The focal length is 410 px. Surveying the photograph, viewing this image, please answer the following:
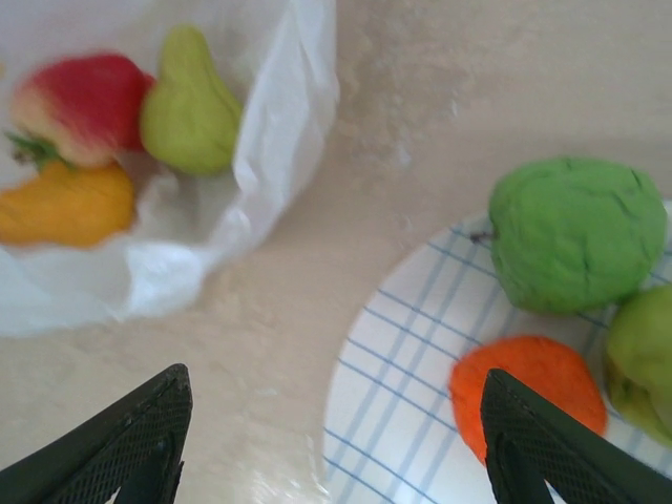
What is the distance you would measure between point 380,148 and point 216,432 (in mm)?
205

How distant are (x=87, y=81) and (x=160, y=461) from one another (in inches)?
9.33

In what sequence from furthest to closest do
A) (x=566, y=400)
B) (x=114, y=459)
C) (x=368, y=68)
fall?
(x=368, y=68), (x=566, y=400), (x=114, y=459)

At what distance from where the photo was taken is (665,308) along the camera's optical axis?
144 mm

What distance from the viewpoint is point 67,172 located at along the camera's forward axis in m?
0.25

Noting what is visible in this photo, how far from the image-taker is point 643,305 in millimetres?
150

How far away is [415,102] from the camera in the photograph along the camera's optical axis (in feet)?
0.87

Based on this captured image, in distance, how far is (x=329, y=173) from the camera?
27.3 cm

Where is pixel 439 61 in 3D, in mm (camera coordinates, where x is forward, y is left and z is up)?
(266, -68, 122)

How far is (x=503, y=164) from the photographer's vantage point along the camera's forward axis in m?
0.24

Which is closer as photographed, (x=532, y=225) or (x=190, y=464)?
(x=532, y=225)

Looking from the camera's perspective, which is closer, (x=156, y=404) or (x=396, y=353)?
(x=156, y=404)

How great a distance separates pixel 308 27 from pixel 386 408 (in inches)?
7.42

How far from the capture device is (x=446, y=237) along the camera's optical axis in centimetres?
22.4

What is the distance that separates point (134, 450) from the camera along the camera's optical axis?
7.3 cm

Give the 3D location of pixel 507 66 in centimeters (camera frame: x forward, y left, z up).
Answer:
(25.0, -10.6, 11.1)

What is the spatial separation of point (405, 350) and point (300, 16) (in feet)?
0.55

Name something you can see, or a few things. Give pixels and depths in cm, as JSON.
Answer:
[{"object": "green apple", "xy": [575, 233], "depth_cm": 14.8}, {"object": "red fruit", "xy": [79, 103], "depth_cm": 23.1}, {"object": "green pear", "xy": [189, 105], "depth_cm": 24.5}, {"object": "plate", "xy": [399, 420], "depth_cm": 21.5}, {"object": "yellow-orange fruit", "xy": [63, 205], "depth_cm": 24.9}, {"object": "orange fruit", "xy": [546, 368], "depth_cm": 15.8}]
